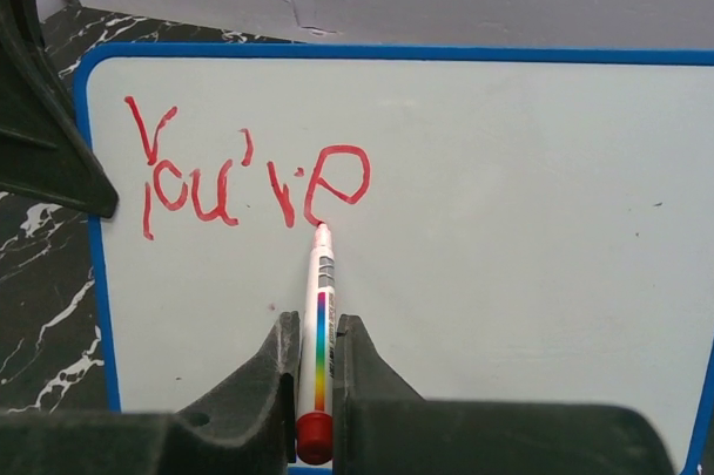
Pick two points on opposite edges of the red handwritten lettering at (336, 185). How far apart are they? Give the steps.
Physical span: about 2.4 cm
Opposite edges: (311, 179), (364, 193)
Span in pixels = sqrt((364 - 311)^2 + (193 - 179)^2) = 55 px
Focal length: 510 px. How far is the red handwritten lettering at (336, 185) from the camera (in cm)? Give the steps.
Depth = focal length * physical span / span in pixels = 510 * 2.4 / 55 = 22.3 cm
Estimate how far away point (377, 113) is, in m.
0.217
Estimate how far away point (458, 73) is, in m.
0.210
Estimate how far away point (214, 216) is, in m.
0.232
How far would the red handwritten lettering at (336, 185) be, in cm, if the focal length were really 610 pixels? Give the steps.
Depth = focal length * physical span / span in pixels = 610 * 2.4 / 55 = 26.6 cm
